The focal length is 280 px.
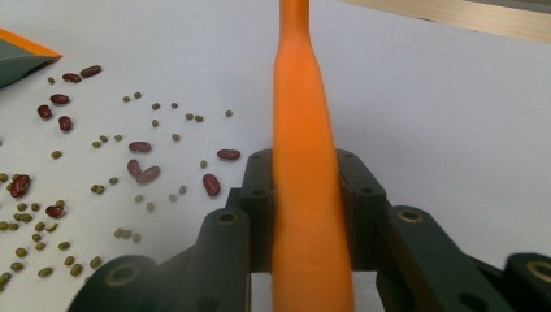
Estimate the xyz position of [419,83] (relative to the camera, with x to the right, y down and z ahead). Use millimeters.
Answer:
(111, -55, 217)

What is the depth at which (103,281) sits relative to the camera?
0.179ft

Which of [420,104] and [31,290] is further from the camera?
[420,104]

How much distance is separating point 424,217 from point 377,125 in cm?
13.6

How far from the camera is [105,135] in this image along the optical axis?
20.5cm

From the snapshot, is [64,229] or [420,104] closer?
[64,229]

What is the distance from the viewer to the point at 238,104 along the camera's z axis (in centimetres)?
21.6

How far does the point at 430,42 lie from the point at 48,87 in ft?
1.110

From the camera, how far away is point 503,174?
0.544ft

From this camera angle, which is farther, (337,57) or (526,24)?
(526,24)

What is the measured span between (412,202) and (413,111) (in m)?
0.074

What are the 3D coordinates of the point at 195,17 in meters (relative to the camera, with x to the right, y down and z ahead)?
(-0.085, -0.148, 0.302)

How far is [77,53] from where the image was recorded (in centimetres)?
27.5

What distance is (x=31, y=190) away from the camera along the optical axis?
0.180m

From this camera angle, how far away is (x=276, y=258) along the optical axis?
7.6 cm

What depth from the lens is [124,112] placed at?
21.9 cm

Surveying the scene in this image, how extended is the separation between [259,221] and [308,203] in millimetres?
15

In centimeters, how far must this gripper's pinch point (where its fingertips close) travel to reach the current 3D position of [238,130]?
9.7

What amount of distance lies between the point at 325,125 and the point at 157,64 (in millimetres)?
220

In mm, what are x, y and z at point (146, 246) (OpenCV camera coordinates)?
(-70, 50, 153)

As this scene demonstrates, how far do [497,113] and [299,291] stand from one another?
0.671ft

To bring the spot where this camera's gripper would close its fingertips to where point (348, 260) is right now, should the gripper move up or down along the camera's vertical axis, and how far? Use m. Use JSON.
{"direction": "down", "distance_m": 0.022}

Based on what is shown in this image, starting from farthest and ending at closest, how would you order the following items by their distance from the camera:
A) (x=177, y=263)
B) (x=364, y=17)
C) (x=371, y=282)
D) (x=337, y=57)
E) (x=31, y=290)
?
(x=364, y=17) → (x=337, y=57) → (x=31, y=290) → (x=371, y=282) → (x=177, y=263)

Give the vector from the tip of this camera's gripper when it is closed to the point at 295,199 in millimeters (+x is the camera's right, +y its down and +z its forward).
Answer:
(-3, 6, -33)

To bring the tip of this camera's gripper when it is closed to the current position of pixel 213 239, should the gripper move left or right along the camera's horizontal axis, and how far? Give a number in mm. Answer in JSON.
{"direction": "left", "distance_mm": 22}

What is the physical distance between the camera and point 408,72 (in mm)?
226

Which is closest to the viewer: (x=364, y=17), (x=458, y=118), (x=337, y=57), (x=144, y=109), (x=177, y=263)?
(x=177, y=263)
